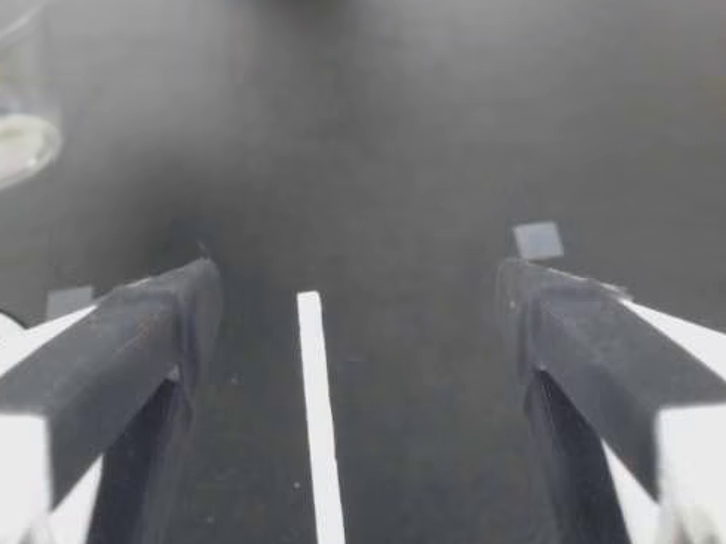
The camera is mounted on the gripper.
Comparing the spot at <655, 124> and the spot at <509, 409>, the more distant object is the spot at <655, 124>.
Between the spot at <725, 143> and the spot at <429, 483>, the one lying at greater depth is the spot at <725, 143>.
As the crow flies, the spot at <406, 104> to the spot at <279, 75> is 6.7 centimeters.
